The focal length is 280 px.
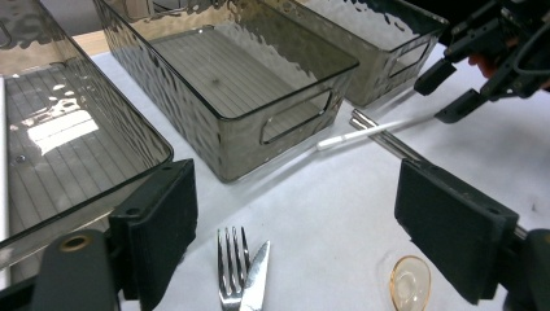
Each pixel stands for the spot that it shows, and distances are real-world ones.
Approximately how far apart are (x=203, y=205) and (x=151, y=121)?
113 mm

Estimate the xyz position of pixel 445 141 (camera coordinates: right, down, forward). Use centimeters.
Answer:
(19.6, -1.6, 32.2)

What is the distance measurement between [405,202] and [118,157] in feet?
0.774

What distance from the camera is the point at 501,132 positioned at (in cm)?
34.8

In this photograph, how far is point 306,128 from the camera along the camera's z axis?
274 millimetres

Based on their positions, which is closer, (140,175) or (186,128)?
(140,175)

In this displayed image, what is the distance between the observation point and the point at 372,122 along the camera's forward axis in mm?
320

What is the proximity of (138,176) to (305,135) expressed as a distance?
0.174m

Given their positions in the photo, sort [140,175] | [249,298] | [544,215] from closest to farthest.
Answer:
[140,175] < [249,298] < [544,215]

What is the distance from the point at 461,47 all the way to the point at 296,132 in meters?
0.189

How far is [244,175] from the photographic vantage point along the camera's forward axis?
253mm

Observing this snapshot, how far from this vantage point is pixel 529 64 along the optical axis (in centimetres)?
23.0

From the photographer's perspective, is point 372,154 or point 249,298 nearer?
point 249,298

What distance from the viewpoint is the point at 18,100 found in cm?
27.2

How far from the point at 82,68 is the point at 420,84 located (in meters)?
0.333

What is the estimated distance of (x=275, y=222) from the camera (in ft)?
0.746

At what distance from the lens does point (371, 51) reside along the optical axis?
29.0 centimetres

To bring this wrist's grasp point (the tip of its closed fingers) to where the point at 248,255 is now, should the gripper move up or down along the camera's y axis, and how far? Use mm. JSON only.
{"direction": "down", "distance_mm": 64}

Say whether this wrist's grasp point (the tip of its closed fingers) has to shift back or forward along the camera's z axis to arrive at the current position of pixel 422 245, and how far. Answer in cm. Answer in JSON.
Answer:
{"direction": "back", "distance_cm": 2.7}

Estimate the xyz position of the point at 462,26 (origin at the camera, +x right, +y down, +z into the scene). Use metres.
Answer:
(0.191, -0.132, 0.284)

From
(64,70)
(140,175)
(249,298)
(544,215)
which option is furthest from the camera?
(64,70)

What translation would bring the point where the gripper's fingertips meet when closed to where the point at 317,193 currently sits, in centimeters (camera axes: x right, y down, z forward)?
(2.8, 2.6, 13.7)

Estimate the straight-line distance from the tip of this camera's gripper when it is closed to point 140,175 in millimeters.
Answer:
85

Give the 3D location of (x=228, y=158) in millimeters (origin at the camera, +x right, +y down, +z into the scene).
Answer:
(-35, 2, 218)

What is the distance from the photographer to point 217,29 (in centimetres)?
41.6

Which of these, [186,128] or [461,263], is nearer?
[461,263]

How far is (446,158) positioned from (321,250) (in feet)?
0.617
